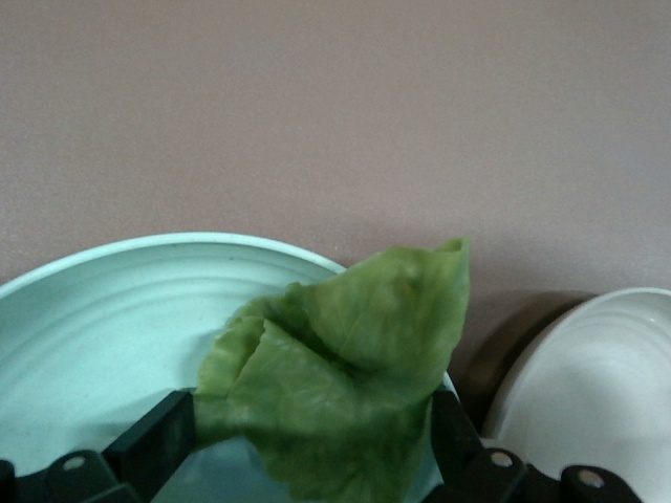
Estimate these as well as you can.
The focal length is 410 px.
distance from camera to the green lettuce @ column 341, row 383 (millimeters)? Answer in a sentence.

The camera sees the green lettuce @ column 341, row 383 at a depth of 139 millimetres.

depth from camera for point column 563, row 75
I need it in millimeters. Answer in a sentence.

The distance between the lens and point column 563, row 75 is 225 millimetres.

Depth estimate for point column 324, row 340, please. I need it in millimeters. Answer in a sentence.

Along the camera's viewing axis, point column 324, row 340 is 136 millimetres out.

